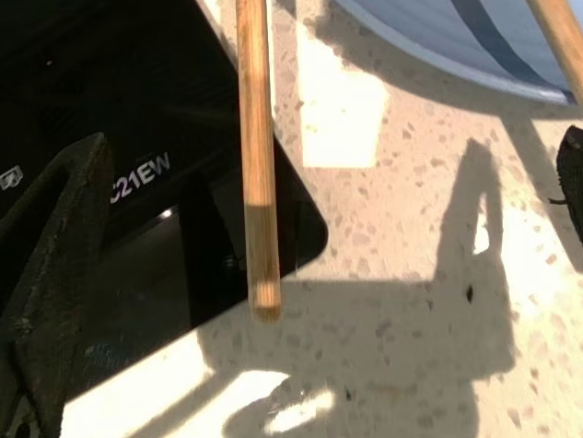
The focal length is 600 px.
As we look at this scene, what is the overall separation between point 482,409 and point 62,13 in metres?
0.163

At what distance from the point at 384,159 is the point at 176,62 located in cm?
6.5

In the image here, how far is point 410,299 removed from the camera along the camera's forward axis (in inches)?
6.46

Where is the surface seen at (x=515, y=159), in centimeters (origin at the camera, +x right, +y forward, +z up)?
(6.1, 16.4, 1.7)

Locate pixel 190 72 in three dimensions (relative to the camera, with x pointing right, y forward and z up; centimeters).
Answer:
(-2.9, 16.8, 4.2)

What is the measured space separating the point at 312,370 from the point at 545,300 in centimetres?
6.5

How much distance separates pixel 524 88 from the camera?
0.449 ft

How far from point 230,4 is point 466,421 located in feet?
0.441

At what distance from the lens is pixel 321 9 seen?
17.0cm

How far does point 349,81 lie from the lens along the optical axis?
0.168 meters

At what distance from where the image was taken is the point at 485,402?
0.163 meters

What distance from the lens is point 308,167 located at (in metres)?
0.167

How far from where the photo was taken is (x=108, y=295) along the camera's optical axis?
0.168 meters

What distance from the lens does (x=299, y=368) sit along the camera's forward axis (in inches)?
6.53

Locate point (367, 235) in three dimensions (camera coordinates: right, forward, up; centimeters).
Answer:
(2.0, 16.5, -0.4)

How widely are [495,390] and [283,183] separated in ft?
0.261

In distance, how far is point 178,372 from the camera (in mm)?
168

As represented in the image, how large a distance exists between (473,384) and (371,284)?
0.125 ft
